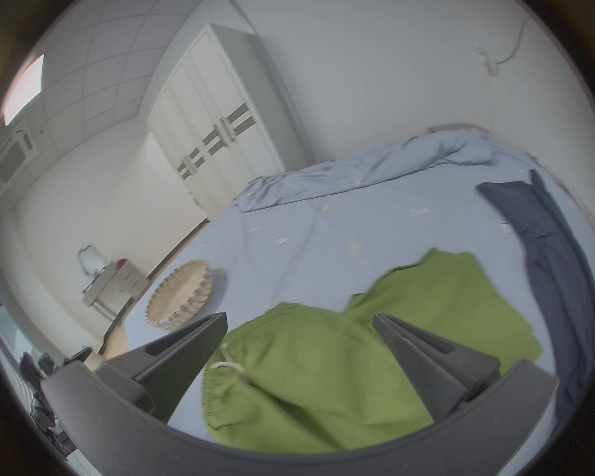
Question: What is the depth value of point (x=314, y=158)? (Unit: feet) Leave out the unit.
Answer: 5.2

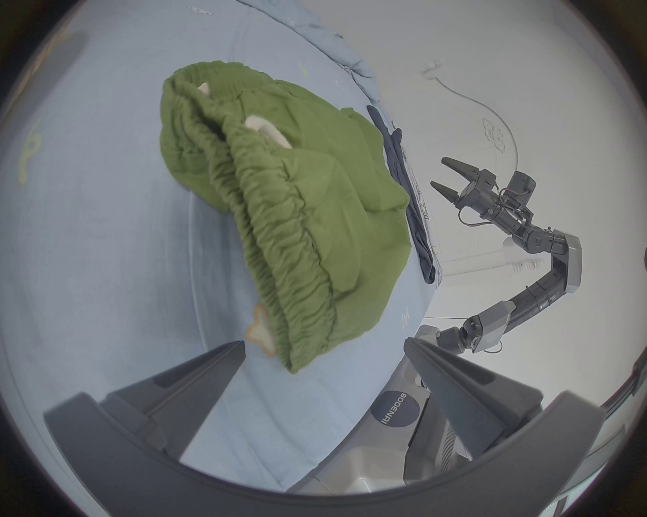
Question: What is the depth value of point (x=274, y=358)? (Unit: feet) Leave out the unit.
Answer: 0.4

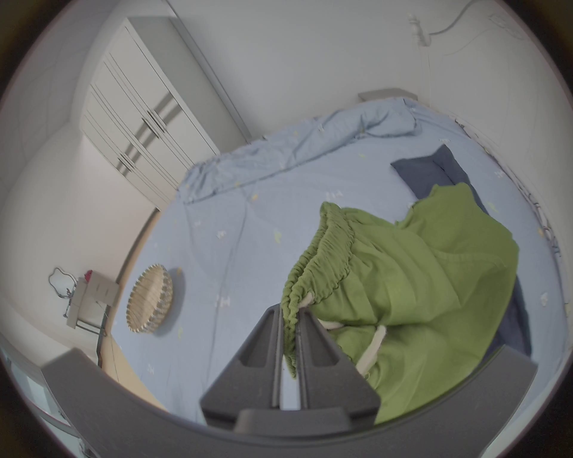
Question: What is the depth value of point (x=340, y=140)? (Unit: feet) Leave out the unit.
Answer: 1.8

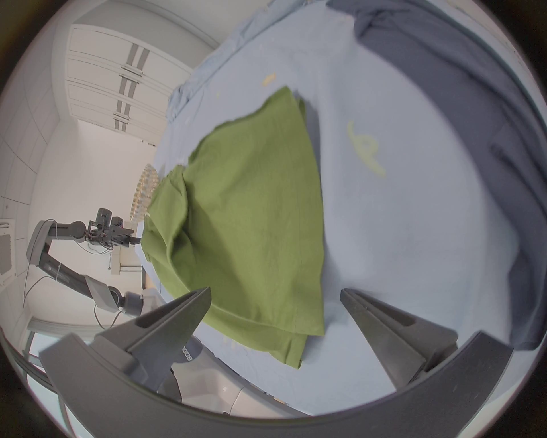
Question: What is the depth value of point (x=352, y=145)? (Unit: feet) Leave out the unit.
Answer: 0.3

